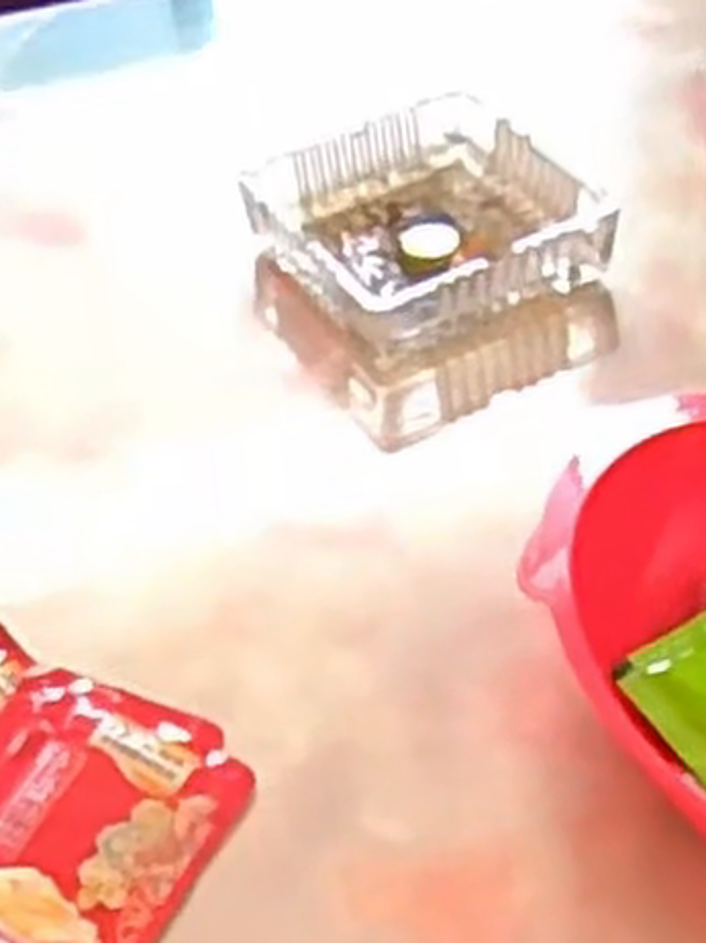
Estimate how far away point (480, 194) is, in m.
0.659
